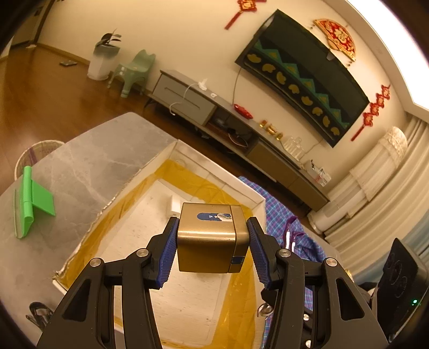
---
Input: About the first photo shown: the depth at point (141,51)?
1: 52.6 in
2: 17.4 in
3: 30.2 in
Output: 1
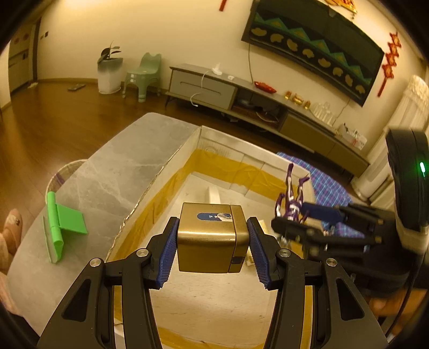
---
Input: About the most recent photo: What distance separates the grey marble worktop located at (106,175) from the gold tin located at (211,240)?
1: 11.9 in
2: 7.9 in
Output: 1
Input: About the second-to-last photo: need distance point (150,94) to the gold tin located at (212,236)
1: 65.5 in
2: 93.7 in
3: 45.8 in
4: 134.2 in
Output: 1
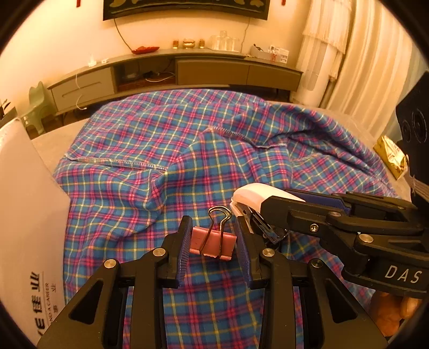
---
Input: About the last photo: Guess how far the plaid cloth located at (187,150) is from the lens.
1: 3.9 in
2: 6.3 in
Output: 2
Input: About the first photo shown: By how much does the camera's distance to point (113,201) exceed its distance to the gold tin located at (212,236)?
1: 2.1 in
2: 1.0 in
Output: 1
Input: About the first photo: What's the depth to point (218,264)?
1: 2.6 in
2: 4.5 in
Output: 2
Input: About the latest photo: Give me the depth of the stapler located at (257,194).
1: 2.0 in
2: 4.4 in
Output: 2
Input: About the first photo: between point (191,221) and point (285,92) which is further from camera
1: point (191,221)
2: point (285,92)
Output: 2
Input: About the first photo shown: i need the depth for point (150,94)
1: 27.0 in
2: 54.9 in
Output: 2
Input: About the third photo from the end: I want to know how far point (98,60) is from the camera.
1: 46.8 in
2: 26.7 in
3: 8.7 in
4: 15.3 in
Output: 1
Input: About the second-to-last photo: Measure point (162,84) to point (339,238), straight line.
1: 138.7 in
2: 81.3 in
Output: 2
